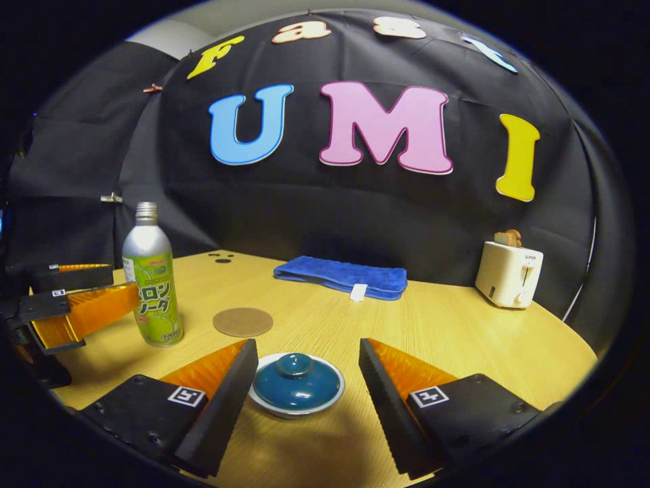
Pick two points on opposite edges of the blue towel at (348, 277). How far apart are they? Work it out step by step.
Real size ≈ 37.1 cm
Endpoints: (274, 268), (405, 285)
Apparent size = √((405 − 274)² + (285 − 268)²) = 132 px
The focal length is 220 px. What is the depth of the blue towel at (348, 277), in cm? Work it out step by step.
Depth = focal length × real size / apparent size = 220 × 37.1 / 132 = 61.8 cm
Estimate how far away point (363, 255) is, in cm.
66.8
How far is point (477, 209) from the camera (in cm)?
48.4
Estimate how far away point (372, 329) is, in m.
0.33
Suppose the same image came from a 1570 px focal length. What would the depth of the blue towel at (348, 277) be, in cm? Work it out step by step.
Depth = focal length × real size / apparent size = 1570 × 37.1 / 132 = 441.3 cm
